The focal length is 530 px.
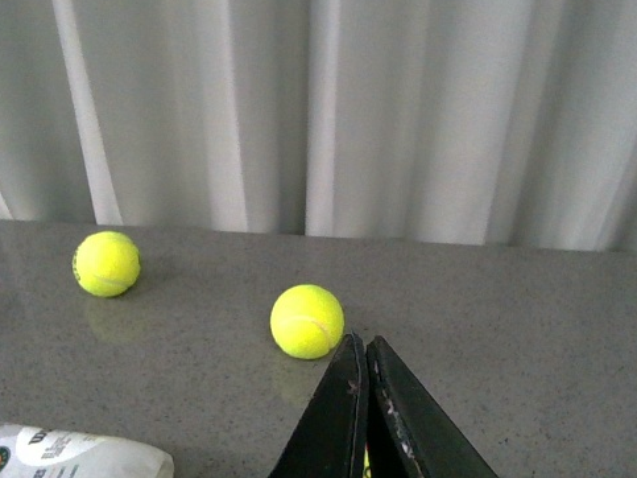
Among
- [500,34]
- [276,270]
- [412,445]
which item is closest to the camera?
[412,445]

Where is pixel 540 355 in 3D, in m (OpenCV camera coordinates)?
(0.214, 0.113, 0.511)

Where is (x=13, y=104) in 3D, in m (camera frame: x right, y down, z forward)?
(-0.371, -0.164, 0.627)

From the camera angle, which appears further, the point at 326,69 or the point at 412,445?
the point at 326,69

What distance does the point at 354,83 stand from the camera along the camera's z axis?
577 millimetres

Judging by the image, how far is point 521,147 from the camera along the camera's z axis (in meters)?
0.643

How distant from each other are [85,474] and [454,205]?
0.506 meters

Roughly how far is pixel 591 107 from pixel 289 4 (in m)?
0.362

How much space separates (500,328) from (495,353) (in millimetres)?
40

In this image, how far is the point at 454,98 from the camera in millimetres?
596

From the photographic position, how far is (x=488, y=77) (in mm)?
567

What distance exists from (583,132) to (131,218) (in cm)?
57.6

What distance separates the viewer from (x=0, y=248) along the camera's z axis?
0.641 metres

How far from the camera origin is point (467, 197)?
654 millimetres

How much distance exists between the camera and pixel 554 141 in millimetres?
645

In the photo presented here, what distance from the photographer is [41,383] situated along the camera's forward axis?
456mm

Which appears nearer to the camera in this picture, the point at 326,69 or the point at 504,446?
the point at 504,446

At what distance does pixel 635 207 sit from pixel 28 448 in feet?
2.354

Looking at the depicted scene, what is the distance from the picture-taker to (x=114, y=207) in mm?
680

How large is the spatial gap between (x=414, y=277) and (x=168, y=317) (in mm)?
280

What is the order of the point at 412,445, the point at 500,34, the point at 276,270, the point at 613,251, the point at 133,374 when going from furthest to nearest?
the point at 613,251 > the point at 276,270 > the point at 500,34 > the point at 133,374 > the point at 412,445

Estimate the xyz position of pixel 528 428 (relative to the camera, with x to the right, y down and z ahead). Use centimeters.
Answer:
(17.3, 15.6, 43.5)

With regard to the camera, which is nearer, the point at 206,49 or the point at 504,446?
the point at 504,446
